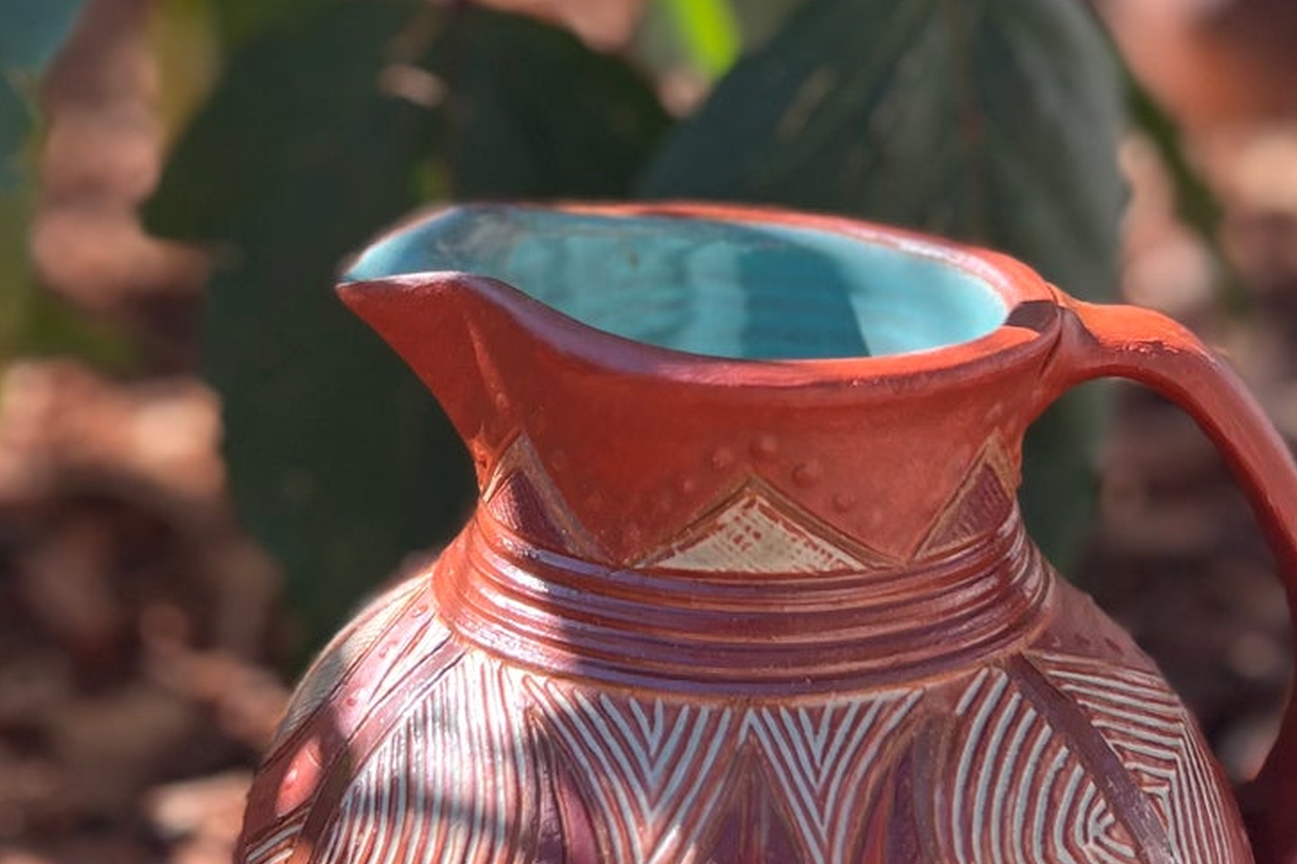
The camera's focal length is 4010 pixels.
Operator: how far apart the terracotta jug near (764, 847) and the dark green leaf near (316, 206)
In cm, please.
Robot: 22.4 centimeters
Operator: Please tell me the depth of the dark green leaf near (316, 206) as seen from the camera. In cm, please.
Robot: 69.2 centimeters
Operator: Distance of the point at (313, 104) relative to the point at (809, 727) in cm?
Robot: 22.8 centimeters
Operator: Which one is deeper in the image, the point at (821, 813) or the point at (313, 104)?
Robot: the point at (313, 104)
Operator: The terracotta jug is how far from the camera in cm?
Robot: 49.7 centimeters
